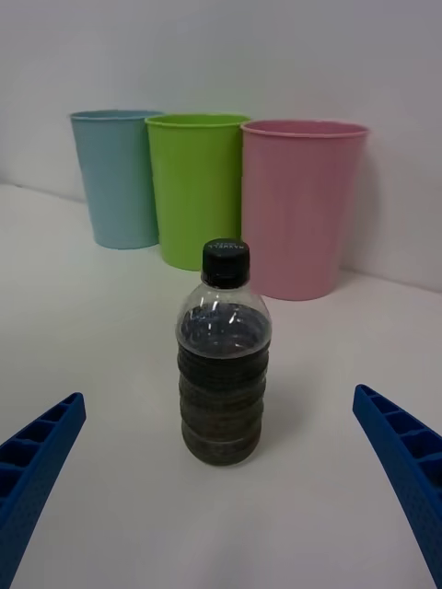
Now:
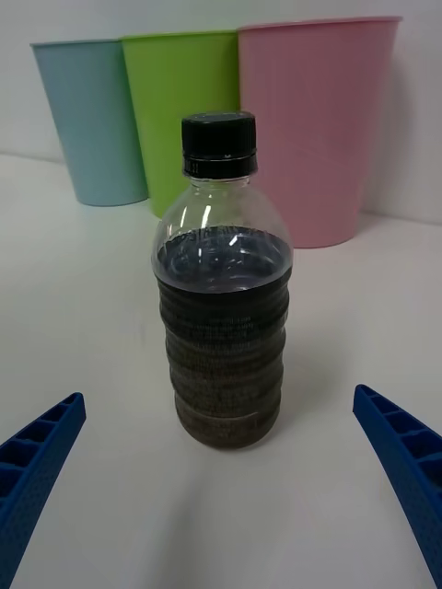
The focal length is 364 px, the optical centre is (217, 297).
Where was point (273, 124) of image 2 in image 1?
[268, 203]
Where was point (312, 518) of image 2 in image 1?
[279, 517]
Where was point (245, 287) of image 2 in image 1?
[240, 355]
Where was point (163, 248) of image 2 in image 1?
[185, 325]
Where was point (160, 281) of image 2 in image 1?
[181, 346]
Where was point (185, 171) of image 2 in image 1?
[203, 279]
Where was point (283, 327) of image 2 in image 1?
[264, 377]
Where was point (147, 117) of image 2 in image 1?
[164, 183]
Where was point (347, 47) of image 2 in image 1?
[326, 154]
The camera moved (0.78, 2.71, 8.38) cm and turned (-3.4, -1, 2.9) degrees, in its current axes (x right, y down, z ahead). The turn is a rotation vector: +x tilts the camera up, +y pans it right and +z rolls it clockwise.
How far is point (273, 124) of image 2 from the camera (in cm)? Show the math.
Same point in image 1: (268, 203)
Lens distortion: small
With the camera's turn undone = (268, 203) rotated by (3.4, 1, -2.9) degrees = (270, 177)
Parallax in y = 177 − 124 = 53 px
Pixels from centre = 177 − 297 = -120 px
Depth = (focal length × move down − pixels from centre × move ahead) / parallax = (364 × 2.71 − (-120) × 8.38) / 53 = (986.44 − (-1005.6)) / 53 = 1992.04 / 53 = 37.6 cm
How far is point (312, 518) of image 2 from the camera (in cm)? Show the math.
Same point in image 1: (279, 517)
Lens distortion: small
With the camera's turn undone = (279, 517) rotated by (3.4, 1, -2.9) degrees = (294, 486)
Parallax in y = 486 − 518 = -32 px
Pixels from centre = 486 − 297 = 189 px
Depth = (focal length × move down − pixels from centre × move ahead) / parallax = (364 × 2.71 − 189 × 8.38) / (-32) = (986.44 − 1583.82) / (-32) = -597.38 / (-32) = 18.7 cm
